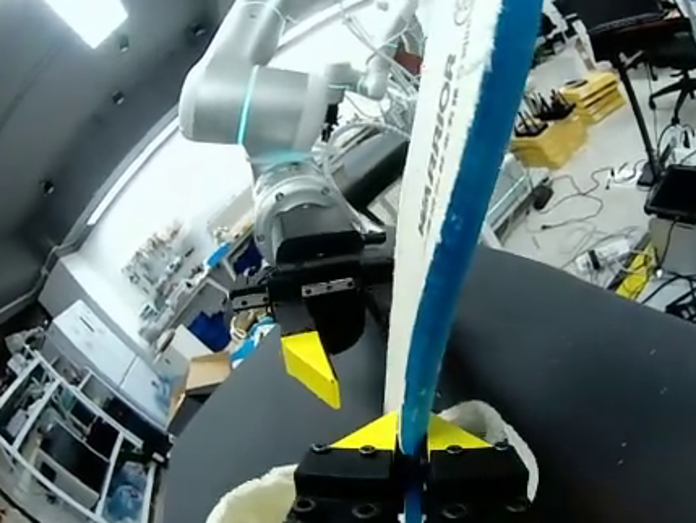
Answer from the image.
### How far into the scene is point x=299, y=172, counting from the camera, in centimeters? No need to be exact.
35 cm

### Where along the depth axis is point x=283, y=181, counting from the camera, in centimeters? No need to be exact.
33 cm

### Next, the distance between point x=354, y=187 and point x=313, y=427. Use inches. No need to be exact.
39 in

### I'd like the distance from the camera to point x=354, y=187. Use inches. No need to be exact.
48 in

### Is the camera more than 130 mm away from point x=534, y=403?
yes

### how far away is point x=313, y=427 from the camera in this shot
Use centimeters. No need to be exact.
33 cm

